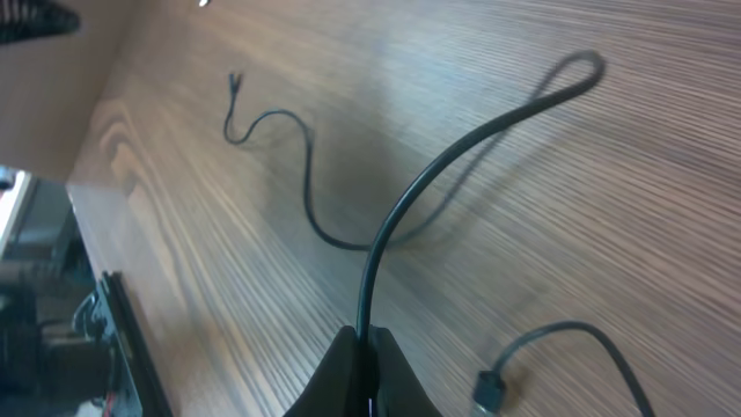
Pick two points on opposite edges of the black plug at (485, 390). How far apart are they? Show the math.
Actual span ≈ 1.6 cm
Opposite edges: (474, 387), (505, 396)
Span in pixels = sqrt((505 - 474)^2 + (396 - 387)^2) = 32 px
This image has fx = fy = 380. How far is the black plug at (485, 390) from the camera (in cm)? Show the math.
Distance from the camera = focal length * actual span / span in pixels = 380 * 1.6 / 32 = 19.0 cm
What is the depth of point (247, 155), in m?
0.385
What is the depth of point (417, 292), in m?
0.238
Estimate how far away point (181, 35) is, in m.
0.552
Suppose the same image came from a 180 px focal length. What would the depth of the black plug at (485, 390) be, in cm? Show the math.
Distance from the camera = focal length * actual span / span in pixels = 180 * 1.6 / 32 = 9.0 cm
